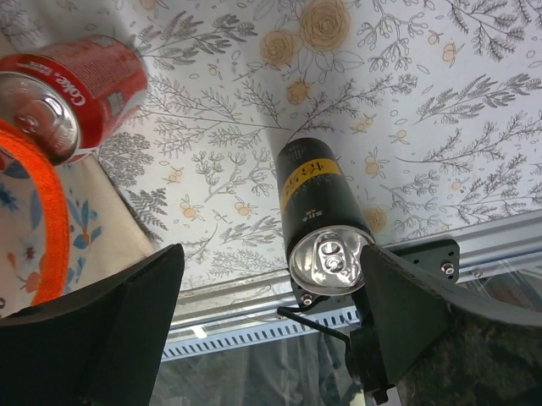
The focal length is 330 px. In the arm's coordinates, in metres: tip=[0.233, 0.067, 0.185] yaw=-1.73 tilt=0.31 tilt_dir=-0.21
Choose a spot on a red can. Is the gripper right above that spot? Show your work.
Red can: at (69, 93)
Where the gripper would land: (271, 120)
Error right in the picture ≈ -0.111 m
Error up in the picture ≈ 0.053 m
Picture right, in the arm's axes = (cos(yaw), sin(yaw)) = (cos(-1.73), sin(-1.73)) = (-0.159, -0.987)
Picture up, in the arm's axes = (-sin(yaw), cos(yaw)) = (0.987, -0.159)
Move = error right × picture right + error up × picture up = -0.111 × (-0.159, -0.987) + 0.053 × (0.987, -0.159) = (0.070, 0.101) m
New position = tip + move = (0.233, 0.067) + (0.070, 0.101) = (0.303, 0.168) m
Length of the move = √(0.070² + 0.101²) = 0.123 m
Lined up (within 0.02 m)? 0.123 ≥ 0.02, so no
